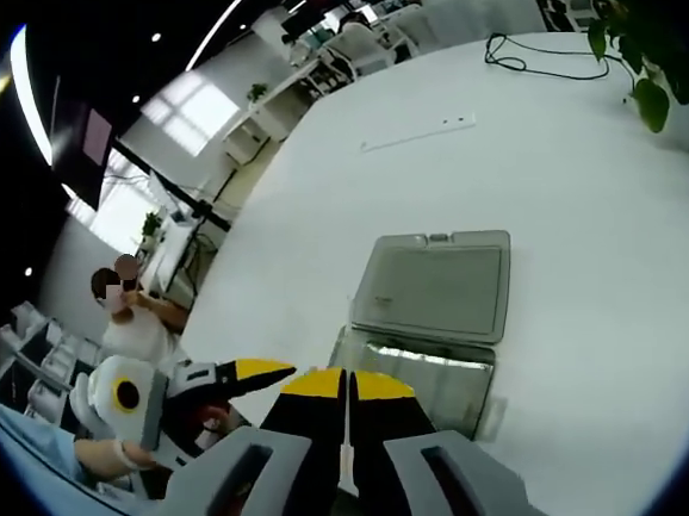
### Camera-to-surface at (463, 198) range in centimeters? Tell me briefly.
Its depth is about 30.4 centimetres.

### Report the depth value at the surface at (193, 137). (in centimeters) Tell me briefly.
Roughly 382.4 centimetres from the viewpoint.

### Report the depth value at the surface at (480, 179). (in centimeters) Tell me briefly.
29.9 centimetres or so.

### From the camera's point of view, which is nearer: the surface at (478, 392) or the surface at (308, 391)? Tell me briefly.
That would be the surface at (308, 391).

### Find the distance between the surface at (441, 140) and the camera. (in centimeters) Tell me briefly.
Looks like 38.7 centimetres.

